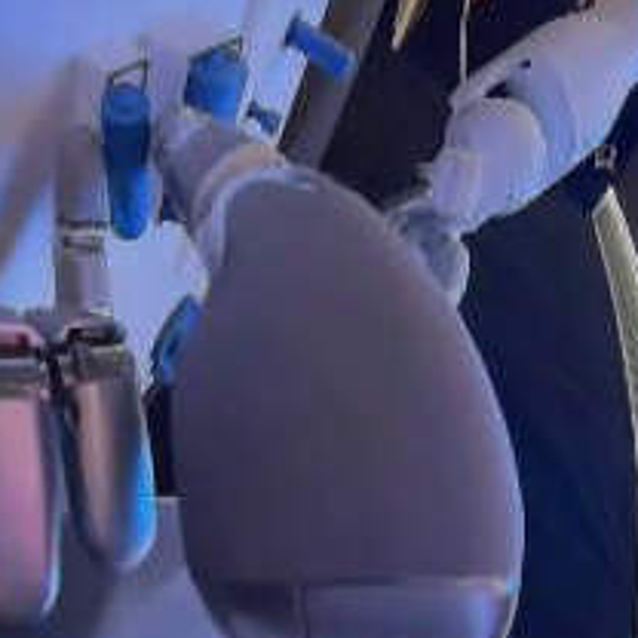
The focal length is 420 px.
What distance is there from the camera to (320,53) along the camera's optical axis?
23.8 centimetres

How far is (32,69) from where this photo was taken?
0.08 metres

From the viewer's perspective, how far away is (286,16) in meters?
0.23

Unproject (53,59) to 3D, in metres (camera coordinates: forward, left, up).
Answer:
(0.089, 0.070, 0.059)

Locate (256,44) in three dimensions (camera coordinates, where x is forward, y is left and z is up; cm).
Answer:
(20.6, 2.8, 11.9)

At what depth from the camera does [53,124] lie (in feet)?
0.33

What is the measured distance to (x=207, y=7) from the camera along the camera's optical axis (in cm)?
15.1

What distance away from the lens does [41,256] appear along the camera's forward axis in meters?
0.13

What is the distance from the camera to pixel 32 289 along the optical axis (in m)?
0.13

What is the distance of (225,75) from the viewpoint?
0.450 feet

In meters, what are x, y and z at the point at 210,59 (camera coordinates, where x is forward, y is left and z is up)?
(0.134, 0.035, 0.075)

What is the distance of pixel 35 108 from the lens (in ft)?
0.30
